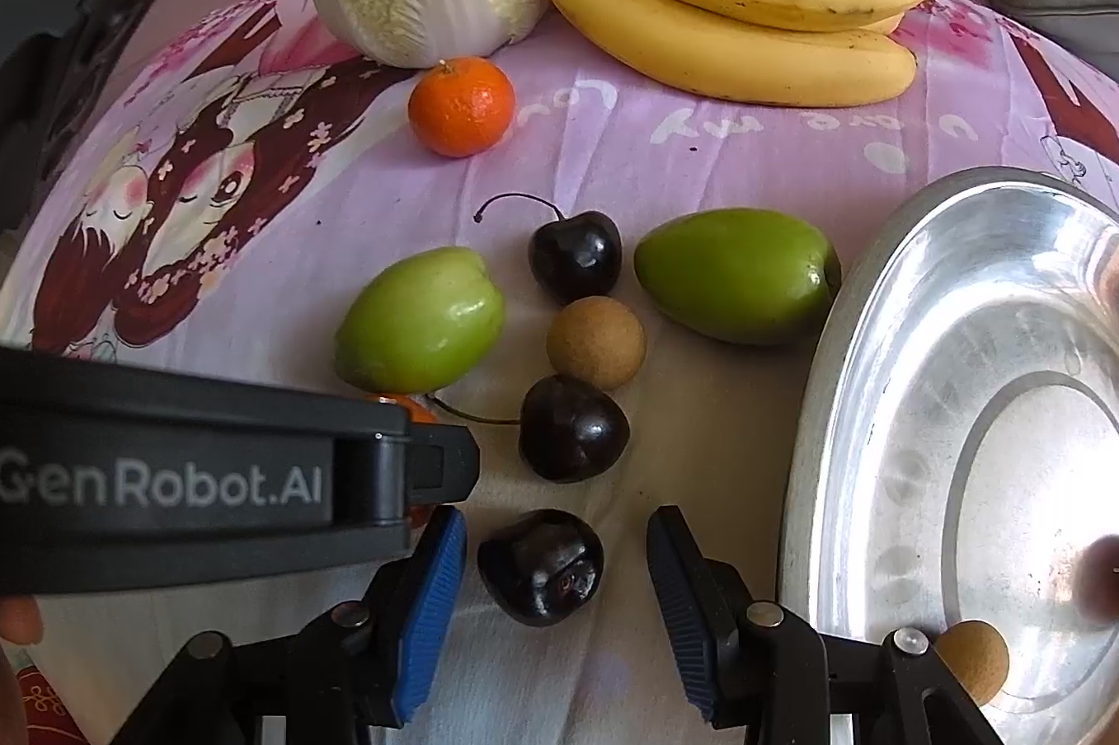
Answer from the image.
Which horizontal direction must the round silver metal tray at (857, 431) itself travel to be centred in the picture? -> left
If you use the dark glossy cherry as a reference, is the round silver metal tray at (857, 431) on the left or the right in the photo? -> right
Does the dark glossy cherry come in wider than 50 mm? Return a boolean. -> False
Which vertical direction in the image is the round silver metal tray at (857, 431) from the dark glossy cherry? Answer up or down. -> up
